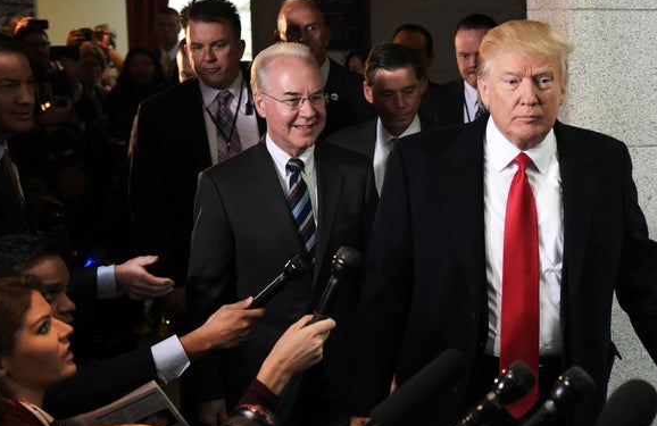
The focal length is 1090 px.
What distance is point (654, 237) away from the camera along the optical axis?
10.9 feet

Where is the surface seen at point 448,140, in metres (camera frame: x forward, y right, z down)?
(2.53, 0.28, -0.17)

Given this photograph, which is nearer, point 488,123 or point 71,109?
point 488,123

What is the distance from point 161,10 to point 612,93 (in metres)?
6.01

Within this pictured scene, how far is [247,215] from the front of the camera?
290 cm

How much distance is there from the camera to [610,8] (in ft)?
10.6

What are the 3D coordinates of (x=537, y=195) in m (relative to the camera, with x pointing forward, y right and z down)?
(2.44, 0.47, -0.04)

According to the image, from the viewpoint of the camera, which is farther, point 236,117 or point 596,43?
point 236,117

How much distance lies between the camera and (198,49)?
12.9ft

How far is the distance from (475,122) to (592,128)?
0.81 m

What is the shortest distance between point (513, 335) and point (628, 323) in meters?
1.12

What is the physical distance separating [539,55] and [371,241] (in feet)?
1.89

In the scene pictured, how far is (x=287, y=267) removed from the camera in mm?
2365

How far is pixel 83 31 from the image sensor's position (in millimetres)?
9944

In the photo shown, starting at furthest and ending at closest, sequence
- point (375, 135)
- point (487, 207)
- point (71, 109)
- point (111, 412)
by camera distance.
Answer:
point (71, 109), point (375, 135), point (487, 207), point (111, 412)

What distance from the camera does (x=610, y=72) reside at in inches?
127

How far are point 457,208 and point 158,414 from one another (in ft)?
2.61

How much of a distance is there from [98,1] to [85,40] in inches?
145

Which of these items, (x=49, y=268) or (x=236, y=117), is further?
(x=236, y=117)

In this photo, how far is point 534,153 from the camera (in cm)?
244

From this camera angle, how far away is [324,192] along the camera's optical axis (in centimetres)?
293

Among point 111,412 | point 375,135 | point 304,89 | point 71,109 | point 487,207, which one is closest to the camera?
point 111,412

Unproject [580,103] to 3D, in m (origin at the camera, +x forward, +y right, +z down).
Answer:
(3.22, 0.75, -0.32)
